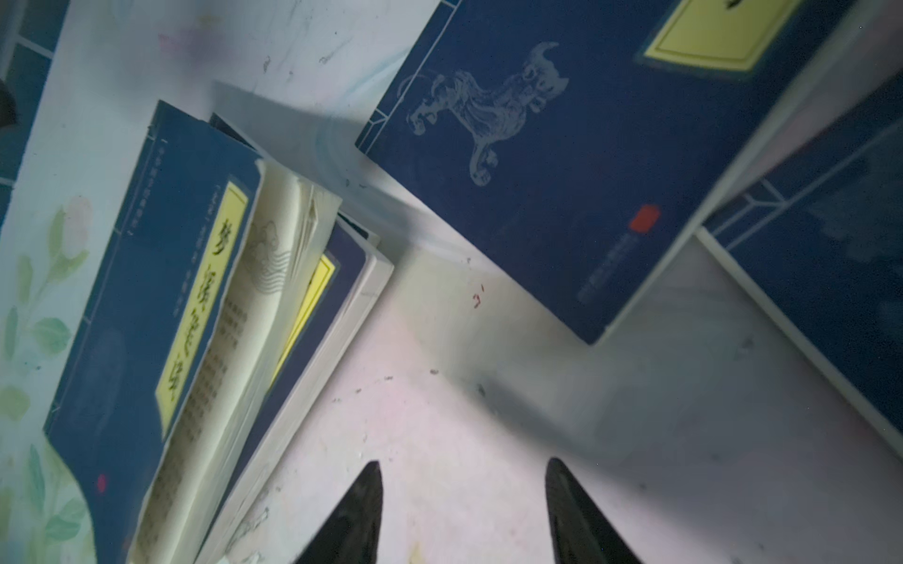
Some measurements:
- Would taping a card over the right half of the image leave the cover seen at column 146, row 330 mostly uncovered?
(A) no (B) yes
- B
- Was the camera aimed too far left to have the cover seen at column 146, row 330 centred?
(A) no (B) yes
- A
